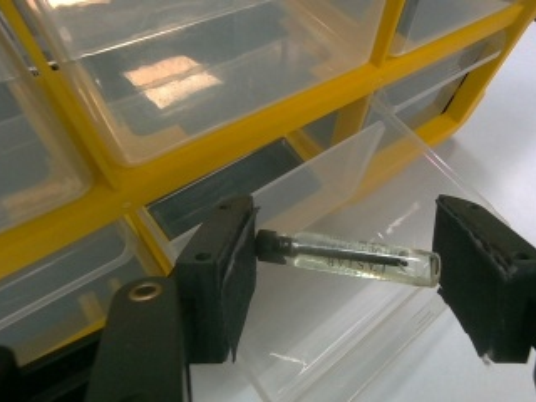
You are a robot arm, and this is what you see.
**how long is the vial located at x=309, y=250 actually, not in the image
Give it in millimeters. Tell me briefly.**
Approximately 44 mm.

**What's the distance to the yellow organizer located at x=314, y=82 from the camera position, in millimeters? Tell me briefly.**
153 mm or so.

**What is the depth value of the vial located at x=309, y=250, in millimeters? Answer in a sentence.**
The camera is 90 mm from the vial located at x=309, y=250.

